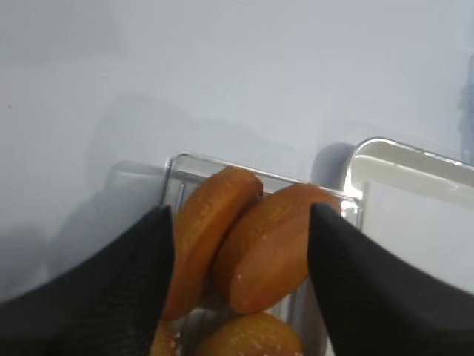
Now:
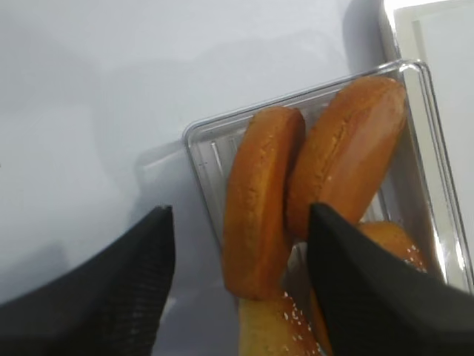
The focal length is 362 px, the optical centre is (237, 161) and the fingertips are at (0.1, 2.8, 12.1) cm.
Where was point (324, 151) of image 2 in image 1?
[269, 214]
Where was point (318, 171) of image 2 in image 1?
[258, 226]
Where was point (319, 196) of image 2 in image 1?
[251, 247]
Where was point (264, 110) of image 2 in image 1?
[238, 166]
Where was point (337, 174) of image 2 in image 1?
[272, 237]
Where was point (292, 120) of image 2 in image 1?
[255, 183]
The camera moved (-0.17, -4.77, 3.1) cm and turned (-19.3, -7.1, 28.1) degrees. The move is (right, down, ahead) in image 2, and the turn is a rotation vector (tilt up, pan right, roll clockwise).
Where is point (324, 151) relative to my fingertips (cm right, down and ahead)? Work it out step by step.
In image 1: (269, 214)
Lens distortion: small
With the camera's turn undone = (269, 214) rotated by (19.3, 7.1, -28.1) degrees = (306, 62)
Shift in y = 62 - 151 = -89 px
Pixels from centre = 62 - 161 = -99 px
Depth = (focal length * move down - pixels from centre * move ahead) / shift = (362 * (-4.77) - (-99) * 3.1) / (-89) = (-1726.74 - (-306.9)) / (-89) = -1419.84 / (-89) = 16.0 cm
Right of the camera = (x - centre x) * depth / focal length = (324 - 237) * 16.0 / 362 = 3.8 cm
Down from the camera = (y - centre y) * depth / focal length = (151 - 161) * 16.0 / 362 = -0.4 cm
From the fingertips = (right, down, depth) - fingertips = (3.8, -0.4, 16.0) - (0.1, 2.8, 12.1) = (3.7, -3.2, 3.9) cm
Between the fingers? no
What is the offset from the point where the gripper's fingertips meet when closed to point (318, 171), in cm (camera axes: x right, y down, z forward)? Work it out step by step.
In image 1: (258, 226)
Lens distortion: small
With the camera's turn undone = (258, 226) rotated by (19.3, 7.1, -28.1) degrees = (301, 79)
Shift in y = 79 - 171 = -92 px
Pixels from centre = 79 - 161 = -82 px
Depth = (focal length * move down - pixels from centre * move ahead) / shift = (362 * (-4.77) - (-82) * 3.1) / (-92) = (-1726.74 - (-254.2)) / (-92) = -1472.54 / (-92) = 16.0 cm
Right of the camera = (x - centre x) * depth / focal length = (318 - 237) * 16.0 / 362 = 3.6 cm
Down from the camera = (y - centre y) * depth / focal length = (171 - 161) * 16.0 / 362 = 0.4 cm
From the fingertips = (right, down, depth) - fingertips = (3.6, 0.4, 16.0) - (0.1, 2.8, 12.1) = (3.5, -2.4, 3.9) cm
Between the fingers? no
